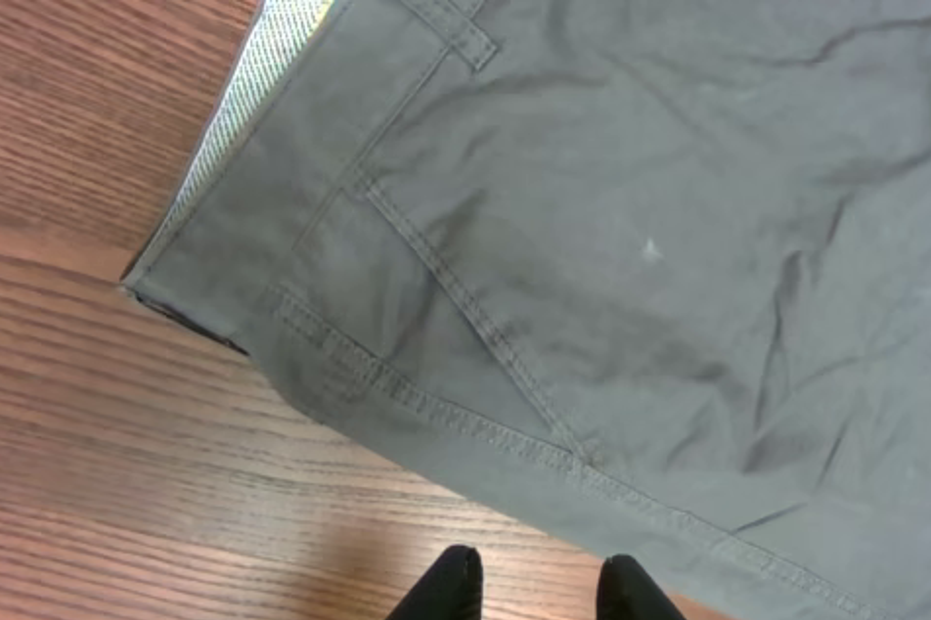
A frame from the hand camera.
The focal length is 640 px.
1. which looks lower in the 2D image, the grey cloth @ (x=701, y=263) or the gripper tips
The gripper tips are lower in the 2D image.
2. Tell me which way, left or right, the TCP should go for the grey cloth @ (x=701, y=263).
Right, no doubt.
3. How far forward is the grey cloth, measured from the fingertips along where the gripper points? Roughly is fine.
18 centimeters ahead.
